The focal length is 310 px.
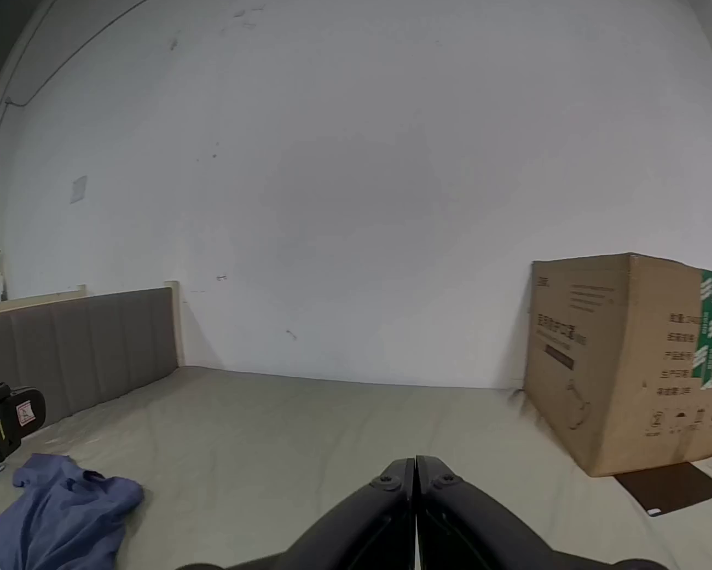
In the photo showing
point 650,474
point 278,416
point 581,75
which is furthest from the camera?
point 581,75

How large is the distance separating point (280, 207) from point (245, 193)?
183 millimetres

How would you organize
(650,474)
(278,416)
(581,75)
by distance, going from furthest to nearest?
(581,75), (278,416), (650,474)

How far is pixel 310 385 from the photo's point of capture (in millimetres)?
1107

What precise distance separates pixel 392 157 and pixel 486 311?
682 mm

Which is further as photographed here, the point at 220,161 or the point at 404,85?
the point at 220,161

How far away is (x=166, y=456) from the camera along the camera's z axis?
22.98 inches

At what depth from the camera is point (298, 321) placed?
4.010 ft

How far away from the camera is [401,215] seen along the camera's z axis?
112.7cm

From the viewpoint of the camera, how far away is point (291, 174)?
1210 millimetres

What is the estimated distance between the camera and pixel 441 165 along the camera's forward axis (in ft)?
3.572

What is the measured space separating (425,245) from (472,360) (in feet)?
1.532

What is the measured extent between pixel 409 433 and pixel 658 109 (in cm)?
178.3

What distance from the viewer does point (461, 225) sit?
1081mm

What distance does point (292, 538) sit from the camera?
382mm

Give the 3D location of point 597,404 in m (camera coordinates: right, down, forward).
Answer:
(0.515, 0.250, 0.493)

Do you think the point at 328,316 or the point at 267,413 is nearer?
the point at 267,413

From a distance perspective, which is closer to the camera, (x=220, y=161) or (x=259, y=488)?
(x=259, y=488)

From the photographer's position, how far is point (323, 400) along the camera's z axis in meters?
0.966

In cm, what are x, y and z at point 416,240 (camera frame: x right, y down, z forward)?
(21.7, -16.6, 111.8)

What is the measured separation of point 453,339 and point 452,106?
91.6 centimetres

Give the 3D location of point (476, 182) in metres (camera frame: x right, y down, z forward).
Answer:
(0.431, -0.395, 1.063)

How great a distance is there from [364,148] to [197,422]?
42.77 inches
